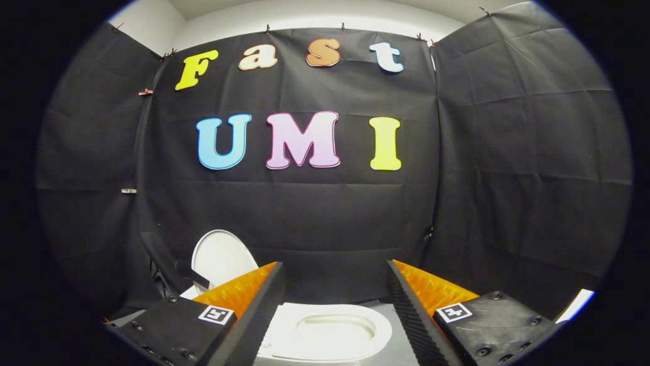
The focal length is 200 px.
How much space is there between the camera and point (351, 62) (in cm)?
98.3

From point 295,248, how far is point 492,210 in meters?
1.01

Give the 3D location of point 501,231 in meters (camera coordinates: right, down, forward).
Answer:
(0.740, 0.246, 0.587)

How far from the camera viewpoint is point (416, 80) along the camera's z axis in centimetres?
96.9

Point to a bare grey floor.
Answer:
[395,363]

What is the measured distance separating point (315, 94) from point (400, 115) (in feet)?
1.56

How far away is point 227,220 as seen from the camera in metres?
1.02

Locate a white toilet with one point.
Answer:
[322, 338]

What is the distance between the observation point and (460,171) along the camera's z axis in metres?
0.85

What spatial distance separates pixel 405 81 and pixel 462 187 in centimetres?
75.4

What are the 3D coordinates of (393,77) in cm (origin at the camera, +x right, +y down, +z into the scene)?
(38.8, -70.3, 97.7)

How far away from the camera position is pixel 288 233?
1036mm

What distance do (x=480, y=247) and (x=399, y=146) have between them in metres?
0.73

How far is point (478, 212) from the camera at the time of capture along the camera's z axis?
0.73m

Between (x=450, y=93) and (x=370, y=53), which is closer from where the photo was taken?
(x=450, y=93)

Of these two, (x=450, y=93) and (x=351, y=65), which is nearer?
(x=450, y=93)

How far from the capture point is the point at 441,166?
38.93 inches

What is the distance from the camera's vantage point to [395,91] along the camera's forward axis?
97.8 cm
